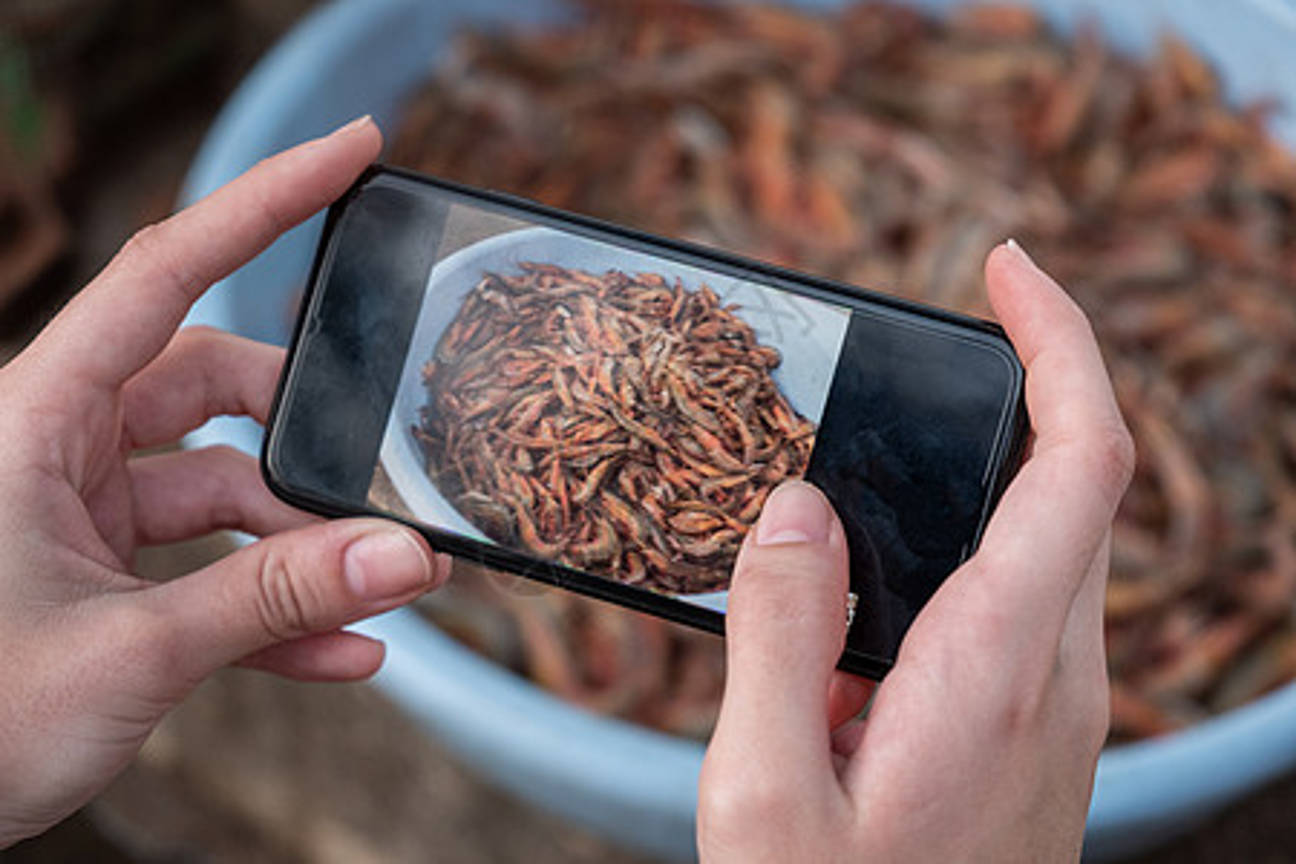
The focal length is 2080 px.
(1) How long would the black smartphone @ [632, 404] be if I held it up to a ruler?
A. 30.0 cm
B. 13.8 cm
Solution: B. 13.8 cm
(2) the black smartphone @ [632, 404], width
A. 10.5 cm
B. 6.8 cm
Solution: B. 6.8 cm
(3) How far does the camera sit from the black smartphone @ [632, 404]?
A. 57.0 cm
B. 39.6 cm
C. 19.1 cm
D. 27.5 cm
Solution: B. 39.6 cm
